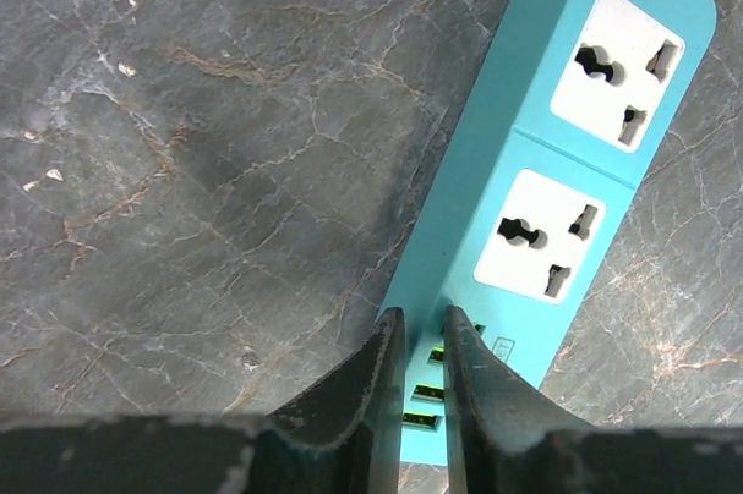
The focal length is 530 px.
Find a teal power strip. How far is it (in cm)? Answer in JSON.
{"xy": [555, 141], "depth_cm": 14.0}
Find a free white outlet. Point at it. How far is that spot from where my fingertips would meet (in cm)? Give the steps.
Where the fingertips would meet: pixel (421, 320), depth ≈ 14.9 cm
Free white outlet: pixel (627, 55), depth ≈ 13.9 cm
Forward = object depth − fingertip depth = 13.9 − 14.9 = -1.0 cm
Right of the fingertips ≈ 5.4 cm
Down from the fingertips ≈ -7.1 cm
Total distance = √(forward² + right² + down²) = √((-1.0)² + 5.4² + (-7.1)²) = 9.0 cm
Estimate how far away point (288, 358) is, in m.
0.17
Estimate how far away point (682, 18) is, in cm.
14.1
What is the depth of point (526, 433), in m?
0.07
